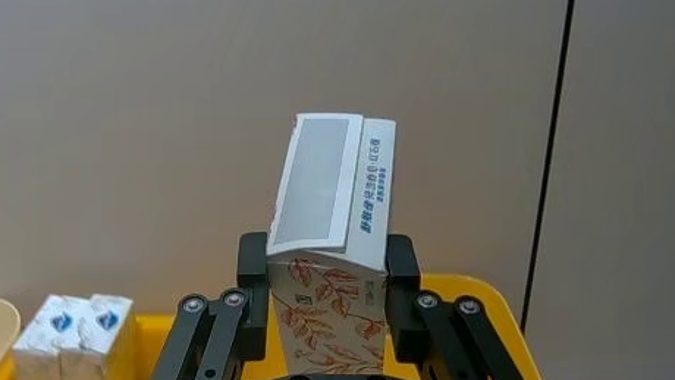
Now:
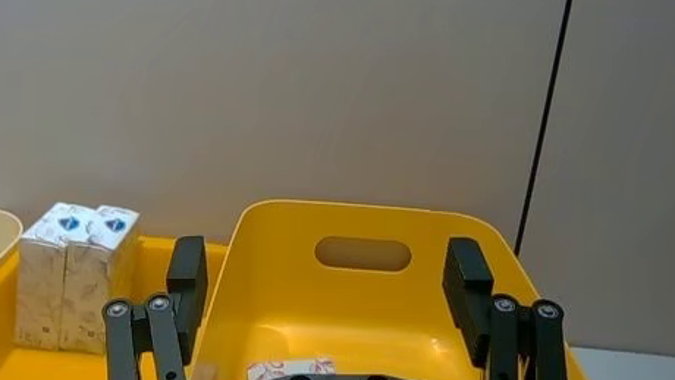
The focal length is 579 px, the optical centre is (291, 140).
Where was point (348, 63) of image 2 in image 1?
hidden
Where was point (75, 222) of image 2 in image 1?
[68, 319]
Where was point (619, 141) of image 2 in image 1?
[629, 195]
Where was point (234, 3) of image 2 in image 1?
[202, 88]
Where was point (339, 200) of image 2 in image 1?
hidden
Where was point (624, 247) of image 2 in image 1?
[641, 297]
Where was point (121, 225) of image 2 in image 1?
[113, 320]
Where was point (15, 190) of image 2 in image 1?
[10, 278]
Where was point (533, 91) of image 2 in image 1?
[531, 152]
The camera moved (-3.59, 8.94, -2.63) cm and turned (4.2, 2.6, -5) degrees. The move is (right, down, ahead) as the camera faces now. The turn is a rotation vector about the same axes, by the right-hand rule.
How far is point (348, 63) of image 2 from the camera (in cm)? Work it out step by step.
In image 1: hidden, so can't triangulate
Depth ≈ 44.0 cm
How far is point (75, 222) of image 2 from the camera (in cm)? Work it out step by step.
In image 1: (68, 319)
Lens distortion: small
With the camera's turn undone = (68, 319) rotated by (-4.2, -2.6, 5) degrees = (14, 348)
Shift in y = 348 - 222 = 126 px
Pixels from centre = 348 - 140 = 208 px
Depth = (focal length * move down - pixels from centre * move ahead) / shift = (579 * 8.94 - 208 * (-2.63)) / 126 = (5176.26 - (-547.04)) / 126 = 5723.3 / 126 = 45.4 cm
